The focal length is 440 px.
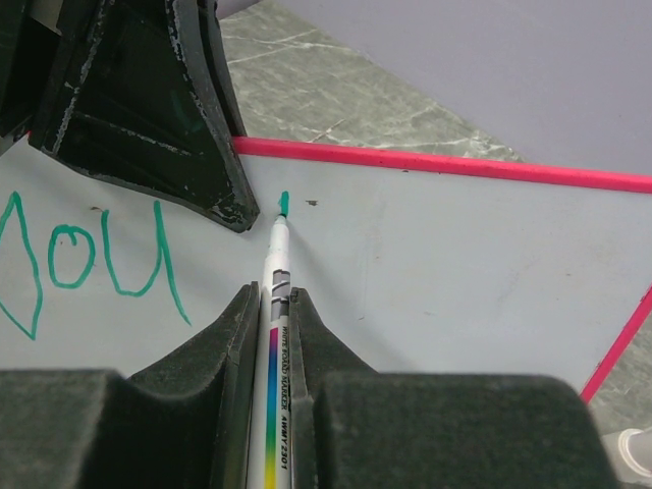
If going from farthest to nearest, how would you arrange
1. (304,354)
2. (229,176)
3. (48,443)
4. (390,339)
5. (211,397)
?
(390,339) → (229,176) → (304,354) → (211,397) → (48,443)

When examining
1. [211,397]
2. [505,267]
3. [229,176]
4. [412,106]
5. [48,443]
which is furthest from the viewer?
[412,106]

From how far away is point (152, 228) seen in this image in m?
0.192

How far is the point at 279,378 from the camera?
0.116 meters

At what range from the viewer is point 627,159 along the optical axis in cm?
49.4

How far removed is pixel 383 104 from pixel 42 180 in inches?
19.46

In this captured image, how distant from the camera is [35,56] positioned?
0.399ft

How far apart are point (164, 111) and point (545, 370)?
222mm

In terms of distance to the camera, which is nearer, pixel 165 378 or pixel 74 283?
pixel 165 378

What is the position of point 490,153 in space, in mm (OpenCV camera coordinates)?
(206, -115, 570)

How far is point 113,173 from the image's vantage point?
16.0 centimetres

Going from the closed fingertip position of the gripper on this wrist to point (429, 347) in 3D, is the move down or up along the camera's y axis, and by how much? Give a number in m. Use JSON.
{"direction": "down", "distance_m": 0.035}

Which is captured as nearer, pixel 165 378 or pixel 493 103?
pixel 165 378

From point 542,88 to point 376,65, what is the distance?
0.232m

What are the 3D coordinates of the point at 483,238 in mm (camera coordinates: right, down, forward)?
(67, -2, 196)

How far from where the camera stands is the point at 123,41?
0.132 meters

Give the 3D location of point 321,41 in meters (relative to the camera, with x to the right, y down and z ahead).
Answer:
(-0.008, -0.307, 0.666)

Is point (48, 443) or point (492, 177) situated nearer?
point (48, 443)

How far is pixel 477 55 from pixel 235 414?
1.839 feet

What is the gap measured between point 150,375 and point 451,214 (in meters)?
0.146

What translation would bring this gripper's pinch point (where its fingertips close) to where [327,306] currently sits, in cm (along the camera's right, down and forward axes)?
(1.8, 1.2, 6.8)

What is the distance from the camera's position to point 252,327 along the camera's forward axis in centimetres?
11.2

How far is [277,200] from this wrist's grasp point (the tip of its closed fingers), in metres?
0.052

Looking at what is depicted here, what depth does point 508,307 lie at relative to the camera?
21.6 centimetres

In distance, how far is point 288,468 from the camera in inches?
3.68

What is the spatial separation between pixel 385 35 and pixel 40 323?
559 mm

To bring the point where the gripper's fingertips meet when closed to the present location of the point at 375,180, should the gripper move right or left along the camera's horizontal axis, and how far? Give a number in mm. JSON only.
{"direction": "right", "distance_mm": 37}
